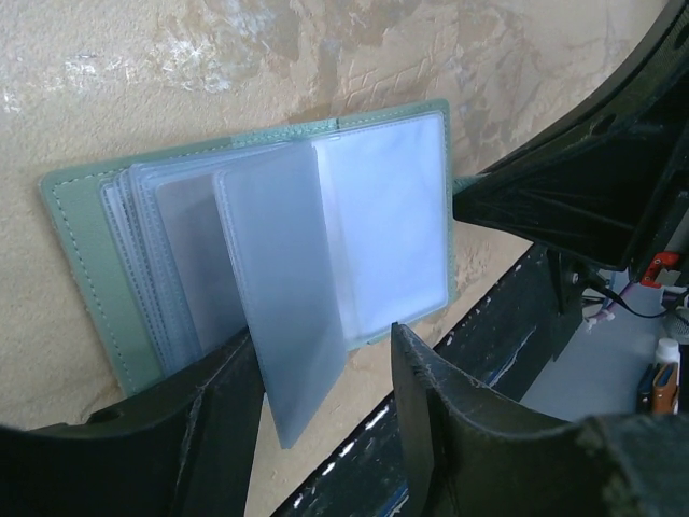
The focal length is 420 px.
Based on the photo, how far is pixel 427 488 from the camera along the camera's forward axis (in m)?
0.083

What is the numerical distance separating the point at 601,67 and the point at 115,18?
15.08 inches

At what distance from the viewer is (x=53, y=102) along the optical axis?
112 mm

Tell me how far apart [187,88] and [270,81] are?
3.2 centimetres

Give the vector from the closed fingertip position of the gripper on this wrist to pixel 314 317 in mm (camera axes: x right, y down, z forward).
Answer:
(-5, -4, 8)

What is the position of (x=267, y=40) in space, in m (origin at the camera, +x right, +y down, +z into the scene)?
(-0.030, -0.080, 0.150)

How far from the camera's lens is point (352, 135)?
0.162m

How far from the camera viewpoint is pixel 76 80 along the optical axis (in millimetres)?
115

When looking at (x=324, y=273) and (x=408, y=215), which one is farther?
(x=408, y=215)

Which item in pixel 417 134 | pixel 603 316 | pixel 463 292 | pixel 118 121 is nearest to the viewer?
pixel 118 121

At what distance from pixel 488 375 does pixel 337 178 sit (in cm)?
20.5

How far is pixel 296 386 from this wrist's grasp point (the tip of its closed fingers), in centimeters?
2.2

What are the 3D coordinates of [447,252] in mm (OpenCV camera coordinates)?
(47, -5, 206)

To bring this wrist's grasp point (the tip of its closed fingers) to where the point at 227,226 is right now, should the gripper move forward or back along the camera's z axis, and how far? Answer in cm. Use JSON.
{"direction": "back", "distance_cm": 3.0}

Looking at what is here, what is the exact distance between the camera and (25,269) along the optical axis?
0.114 m

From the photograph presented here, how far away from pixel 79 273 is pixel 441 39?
0.194m

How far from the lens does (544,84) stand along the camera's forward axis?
0.293 meters

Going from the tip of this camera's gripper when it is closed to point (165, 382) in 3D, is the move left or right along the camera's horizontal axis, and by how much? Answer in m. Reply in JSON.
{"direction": "left", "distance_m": 0.033}

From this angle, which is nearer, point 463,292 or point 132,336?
point 132,336

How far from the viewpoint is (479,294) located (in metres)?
0.283

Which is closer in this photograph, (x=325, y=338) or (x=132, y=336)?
(x=132, y=336)

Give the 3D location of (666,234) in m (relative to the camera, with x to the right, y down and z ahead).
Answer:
(0.117, -0.010, 0.154)

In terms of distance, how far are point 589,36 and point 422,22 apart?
21.1 centimetres

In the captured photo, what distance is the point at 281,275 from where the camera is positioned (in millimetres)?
138

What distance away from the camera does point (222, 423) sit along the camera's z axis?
9.1 centimetres

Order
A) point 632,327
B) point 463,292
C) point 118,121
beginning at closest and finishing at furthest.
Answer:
1. point 118,121
2. point 463,292
3. point 632,327

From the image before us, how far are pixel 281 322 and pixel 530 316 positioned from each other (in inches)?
9.94
